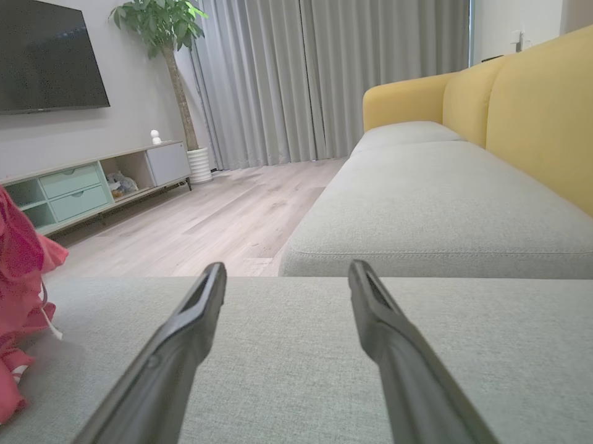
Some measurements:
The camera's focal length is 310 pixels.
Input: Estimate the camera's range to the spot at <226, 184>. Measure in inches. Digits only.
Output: 121.8
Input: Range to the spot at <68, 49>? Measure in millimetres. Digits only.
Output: 2196
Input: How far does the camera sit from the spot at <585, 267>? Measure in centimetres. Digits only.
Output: 44.4
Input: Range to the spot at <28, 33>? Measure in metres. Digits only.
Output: 1.927
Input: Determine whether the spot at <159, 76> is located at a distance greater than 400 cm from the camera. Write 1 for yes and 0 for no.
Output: 0
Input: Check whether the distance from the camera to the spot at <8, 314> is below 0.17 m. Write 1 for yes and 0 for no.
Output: 0
